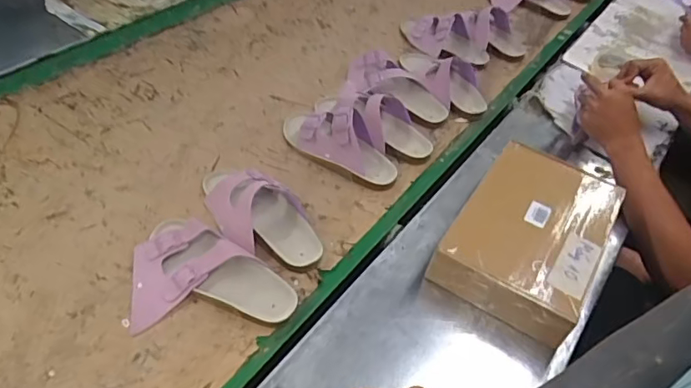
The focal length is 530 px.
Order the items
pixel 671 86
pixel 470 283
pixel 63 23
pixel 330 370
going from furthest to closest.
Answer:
pixel 63 23, pixel 671 86, pixel 470 283, pixel 330 370

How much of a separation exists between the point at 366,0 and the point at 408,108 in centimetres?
48.9

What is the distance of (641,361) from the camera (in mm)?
394

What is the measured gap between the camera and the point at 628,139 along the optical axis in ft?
2.966

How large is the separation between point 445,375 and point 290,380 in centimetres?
20.7

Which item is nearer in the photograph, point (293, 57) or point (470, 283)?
point (470, 283)

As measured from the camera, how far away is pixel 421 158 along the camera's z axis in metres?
0.965

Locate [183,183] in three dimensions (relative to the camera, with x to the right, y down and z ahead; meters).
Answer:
(-0.270, -0.016, 0.871)

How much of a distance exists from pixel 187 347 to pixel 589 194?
0.643m

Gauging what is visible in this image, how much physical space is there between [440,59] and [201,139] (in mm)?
553

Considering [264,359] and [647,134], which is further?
[647,134]

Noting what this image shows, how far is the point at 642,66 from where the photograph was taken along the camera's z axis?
1030mm

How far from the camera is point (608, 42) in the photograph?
4.548 feet

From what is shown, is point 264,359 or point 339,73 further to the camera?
point 339,73

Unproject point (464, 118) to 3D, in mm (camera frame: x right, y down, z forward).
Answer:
(240, -153, 1067)

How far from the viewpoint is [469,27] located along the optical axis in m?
1.264

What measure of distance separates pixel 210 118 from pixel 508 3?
0.918 m

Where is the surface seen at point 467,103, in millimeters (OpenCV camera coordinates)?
(251, -187, 1087)

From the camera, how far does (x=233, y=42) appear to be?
3.924 feet

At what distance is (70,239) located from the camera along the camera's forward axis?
2.491ft

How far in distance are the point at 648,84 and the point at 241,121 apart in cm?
79.7

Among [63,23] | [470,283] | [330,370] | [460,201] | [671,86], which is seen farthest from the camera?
[63,23]

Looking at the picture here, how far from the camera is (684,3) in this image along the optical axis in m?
1.439
